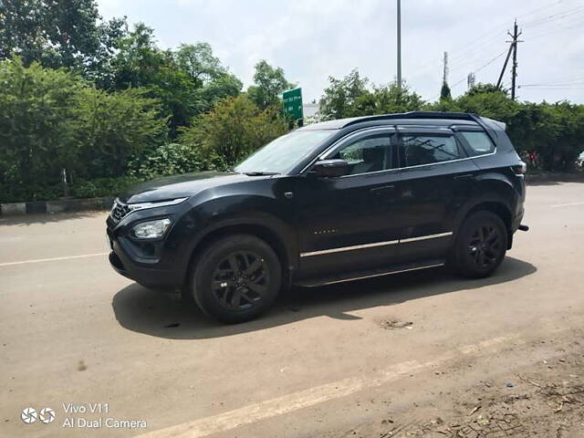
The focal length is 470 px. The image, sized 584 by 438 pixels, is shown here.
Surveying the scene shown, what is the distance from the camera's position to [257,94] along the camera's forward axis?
52.5 meters

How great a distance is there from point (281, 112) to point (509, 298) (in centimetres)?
1468

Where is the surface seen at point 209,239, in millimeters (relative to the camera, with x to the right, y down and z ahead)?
(-727, 181, 4172)

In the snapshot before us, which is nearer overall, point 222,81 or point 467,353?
point 467,353

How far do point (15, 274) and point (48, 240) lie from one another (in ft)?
8.16

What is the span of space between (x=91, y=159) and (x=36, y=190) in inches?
75.4

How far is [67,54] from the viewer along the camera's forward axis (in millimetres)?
29672

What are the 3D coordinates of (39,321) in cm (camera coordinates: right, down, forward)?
(-235, 95, 441)

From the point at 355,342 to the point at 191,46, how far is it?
50893mm

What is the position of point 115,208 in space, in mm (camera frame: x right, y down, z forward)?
(-1666, -99, 4473)

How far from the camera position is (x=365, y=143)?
488 centimetres

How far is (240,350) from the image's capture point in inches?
147

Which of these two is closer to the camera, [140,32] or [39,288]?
[39,288]

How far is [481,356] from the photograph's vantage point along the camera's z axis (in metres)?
3.60

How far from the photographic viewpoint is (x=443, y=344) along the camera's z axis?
3.81 metres

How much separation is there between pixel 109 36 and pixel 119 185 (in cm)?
2319

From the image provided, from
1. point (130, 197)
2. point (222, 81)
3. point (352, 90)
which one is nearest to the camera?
point (130, 197)

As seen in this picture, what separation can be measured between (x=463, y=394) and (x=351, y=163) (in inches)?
96.4

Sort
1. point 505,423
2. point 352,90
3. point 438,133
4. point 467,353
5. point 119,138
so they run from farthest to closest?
1. point 352,90
2. point 119,138
3. point 438,133
4. point 467,353
5. point 505,423

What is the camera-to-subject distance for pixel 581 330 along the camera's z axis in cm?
408

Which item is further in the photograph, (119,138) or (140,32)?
(140,32)

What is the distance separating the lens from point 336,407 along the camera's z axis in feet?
9.58

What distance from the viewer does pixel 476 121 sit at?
19.0ft
